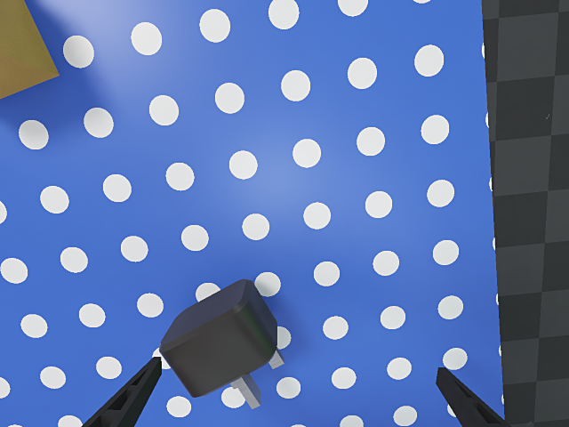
| depth at the plug at pixel column 223, row 342 | 123 mm. |
| real distance the plug at pixel column 223, row 342 to pixel column 324, row 130 | 98 mm. |
| sensor-to-pixel column 519, row 123 distance | 143 mm. |
| depth to pixel column 453, row 130 | 143 mm. |
| distance from camera to pixel column 203, row 149 | 142 mm. |
